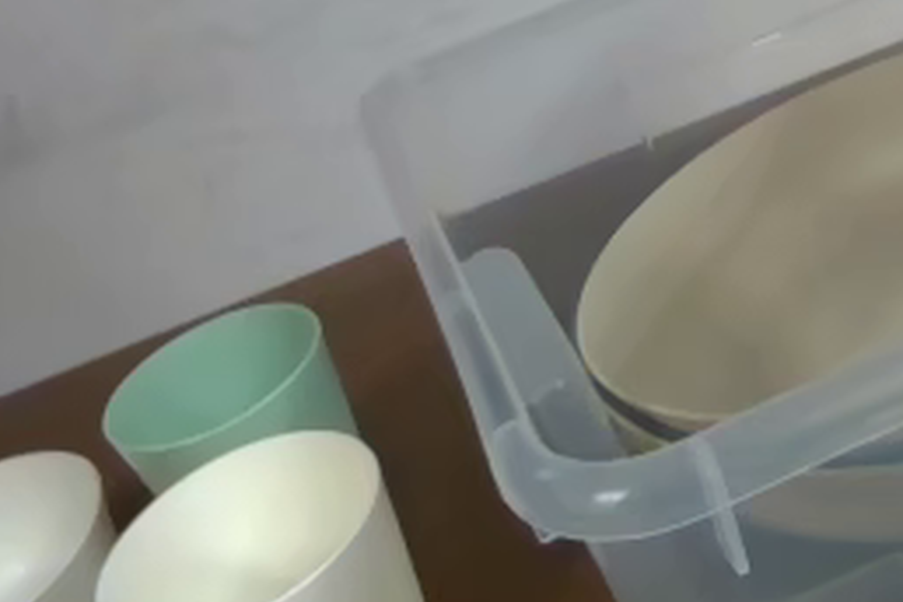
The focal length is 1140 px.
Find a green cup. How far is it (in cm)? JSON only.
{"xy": [246, 362], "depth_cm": 40.1}
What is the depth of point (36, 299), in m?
0.599
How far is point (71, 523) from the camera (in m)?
0.432
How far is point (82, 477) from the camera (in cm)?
42.6
